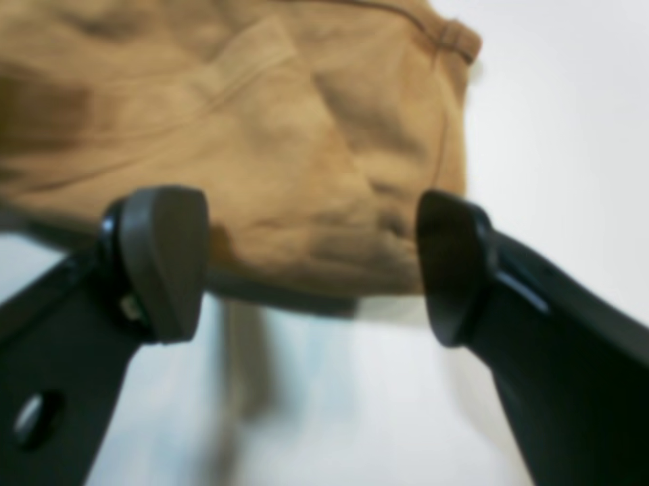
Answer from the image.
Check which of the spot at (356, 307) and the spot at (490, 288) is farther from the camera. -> The spot at (356, 307)
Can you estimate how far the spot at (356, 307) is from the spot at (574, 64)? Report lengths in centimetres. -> 12.5 centimeters
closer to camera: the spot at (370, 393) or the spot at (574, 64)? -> The spot at (370, 393)
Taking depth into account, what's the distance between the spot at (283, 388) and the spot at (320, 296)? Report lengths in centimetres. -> 3.2 centimeters
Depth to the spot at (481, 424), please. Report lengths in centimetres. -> 12.3 centimeters
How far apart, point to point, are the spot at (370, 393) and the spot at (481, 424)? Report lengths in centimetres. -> 3.8 centimeters
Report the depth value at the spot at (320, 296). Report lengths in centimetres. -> 12.3 centimeters
